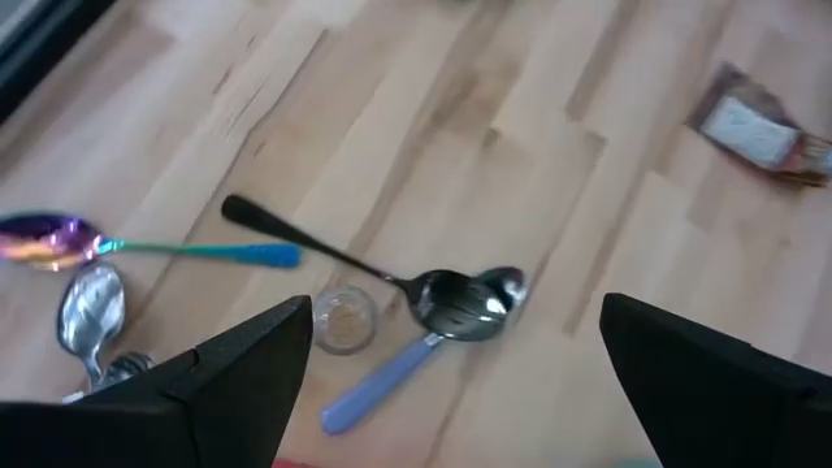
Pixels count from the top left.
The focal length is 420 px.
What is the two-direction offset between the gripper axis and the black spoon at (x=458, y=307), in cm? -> Shift 1.5 cm right and 8.4 cm down.
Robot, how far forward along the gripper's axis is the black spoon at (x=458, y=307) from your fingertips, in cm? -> Still 15.1 cm.
